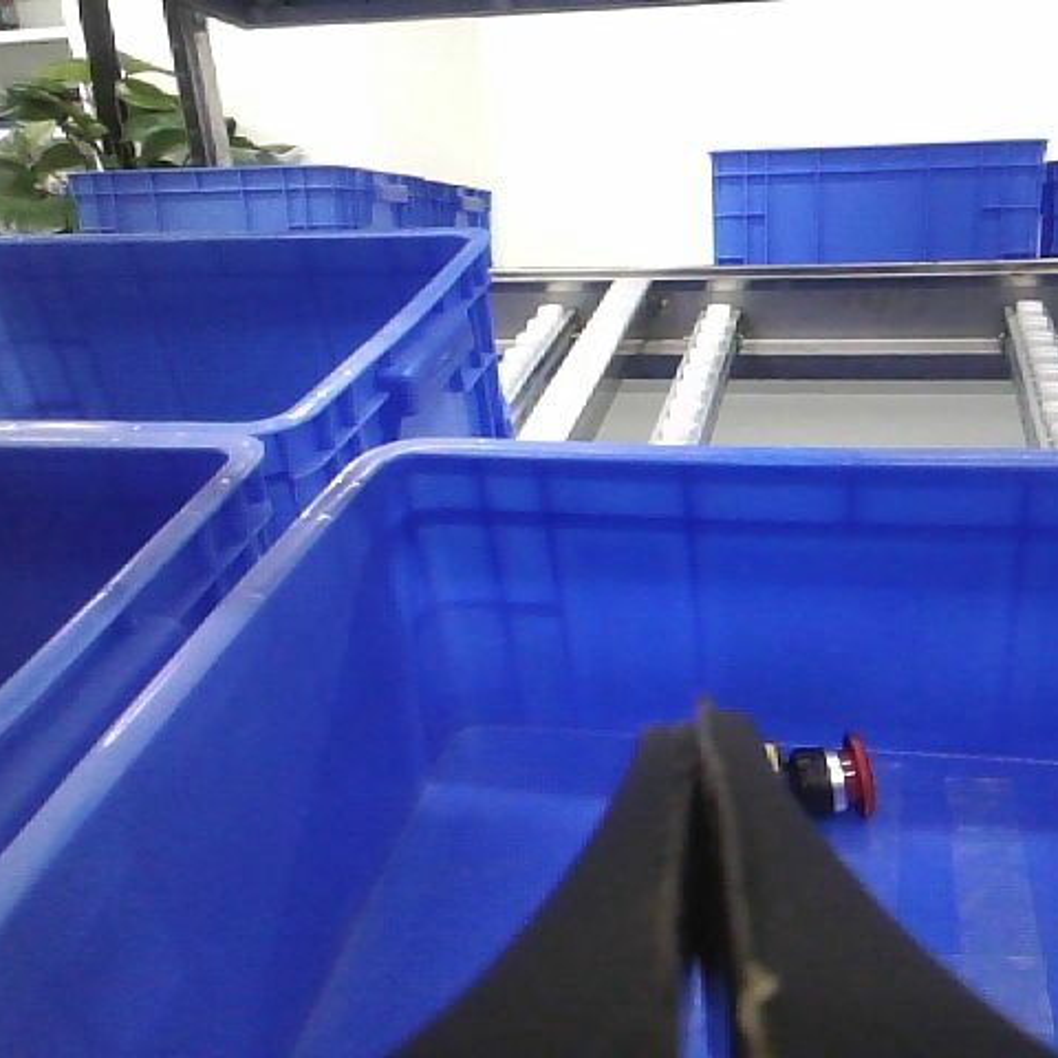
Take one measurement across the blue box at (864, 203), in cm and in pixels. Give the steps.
Physical size ≈ 43.0 cm
Endpoints: (714, 207), (1042, 199)
Size in the image = √((1042 − 714)² + (207 − 199)²) = 328 px
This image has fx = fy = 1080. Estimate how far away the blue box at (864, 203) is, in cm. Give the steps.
Distance = focal length × physical size ÷ size in the image = 1080 × 43.0 ÷ 328 = 141.6 cm
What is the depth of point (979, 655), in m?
0.486
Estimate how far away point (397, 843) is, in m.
0.491
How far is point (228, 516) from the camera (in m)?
0.458
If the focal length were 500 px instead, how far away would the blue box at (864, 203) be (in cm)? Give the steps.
Distance = focal length × physical size ÷ size in the image = 500 × 43.0 ÷ 328 = 65.5 cm
